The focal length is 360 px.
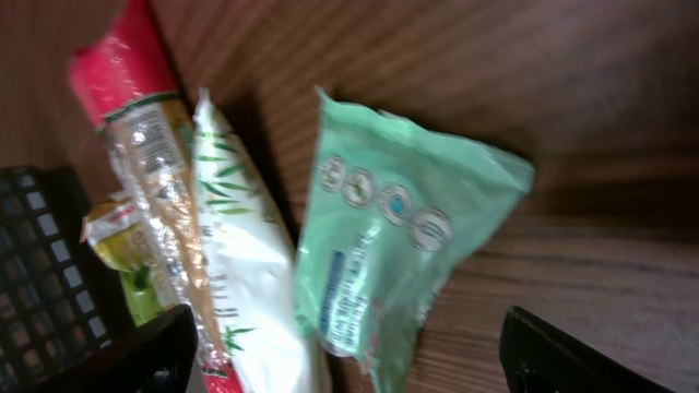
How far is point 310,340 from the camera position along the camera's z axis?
19.7cm

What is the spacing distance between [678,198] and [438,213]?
0.06m

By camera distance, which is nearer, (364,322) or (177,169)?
(364,322)

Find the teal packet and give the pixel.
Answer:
[393,251]

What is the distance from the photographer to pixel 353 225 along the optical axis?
0.13 m

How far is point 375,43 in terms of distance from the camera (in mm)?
134

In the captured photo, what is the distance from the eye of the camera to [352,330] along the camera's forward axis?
0.14 m

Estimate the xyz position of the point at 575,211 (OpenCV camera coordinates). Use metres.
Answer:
(0.071, 0.005, 0.109)

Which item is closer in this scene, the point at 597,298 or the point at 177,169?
the point at 597,298

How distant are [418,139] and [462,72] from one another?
0.085 ft

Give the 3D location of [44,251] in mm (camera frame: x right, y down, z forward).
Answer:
(-381, 71, 442)

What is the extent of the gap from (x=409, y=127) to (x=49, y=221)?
532 millimetres

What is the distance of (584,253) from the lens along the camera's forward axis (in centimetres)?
11.1

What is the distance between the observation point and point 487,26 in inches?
4.25

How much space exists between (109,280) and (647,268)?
0.58 m

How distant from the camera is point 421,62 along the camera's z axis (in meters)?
0.12

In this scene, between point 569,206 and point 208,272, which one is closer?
point 569,206

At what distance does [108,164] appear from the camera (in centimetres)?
37.5
